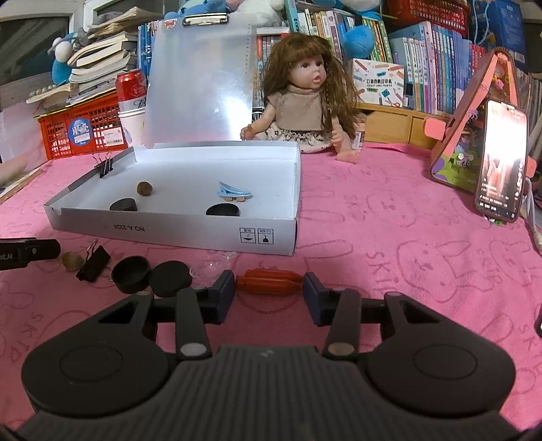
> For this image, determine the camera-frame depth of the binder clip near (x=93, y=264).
around 17.7 cm
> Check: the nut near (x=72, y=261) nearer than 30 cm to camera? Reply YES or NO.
YES
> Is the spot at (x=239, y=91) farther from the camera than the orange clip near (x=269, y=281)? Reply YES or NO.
YES
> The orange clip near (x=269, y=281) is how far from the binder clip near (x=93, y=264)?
around 15.1 cm
